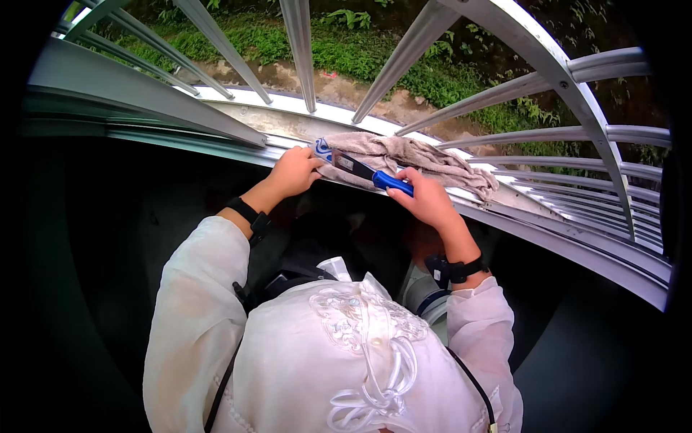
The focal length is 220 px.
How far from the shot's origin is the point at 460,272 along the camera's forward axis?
0.997 ft

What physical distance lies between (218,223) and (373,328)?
24.2cm

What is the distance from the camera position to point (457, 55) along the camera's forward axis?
1.517m

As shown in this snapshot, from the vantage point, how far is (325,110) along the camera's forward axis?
19.70 inches

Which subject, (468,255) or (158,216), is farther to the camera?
(158,216)

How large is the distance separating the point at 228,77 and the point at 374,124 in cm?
196.8

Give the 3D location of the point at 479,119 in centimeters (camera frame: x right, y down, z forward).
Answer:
(151.2, -95.8, 193.3)

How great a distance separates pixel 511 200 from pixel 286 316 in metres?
0.768

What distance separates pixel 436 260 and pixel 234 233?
328 mm

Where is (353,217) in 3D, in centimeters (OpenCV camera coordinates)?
(7.1, 6.3, 129.0)

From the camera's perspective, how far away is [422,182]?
1.116 ft

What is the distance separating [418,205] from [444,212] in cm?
4.5

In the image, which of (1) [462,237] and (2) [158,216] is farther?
(2) [158,216]

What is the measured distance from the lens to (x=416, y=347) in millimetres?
187

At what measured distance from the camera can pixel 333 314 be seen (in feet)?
0.695

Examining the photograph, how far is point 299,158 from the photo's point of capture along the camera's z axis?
1.346ft

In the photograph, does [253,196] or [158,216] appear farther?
[158,216]

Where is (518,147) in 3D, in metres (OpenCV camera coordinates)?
(2.164, -0.724, 1.968)

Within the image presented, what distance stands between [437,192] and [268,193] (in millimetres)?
274

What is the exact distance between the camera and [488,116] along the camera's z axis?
6.138ft

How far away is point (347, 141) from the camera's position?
47.8 centimetres
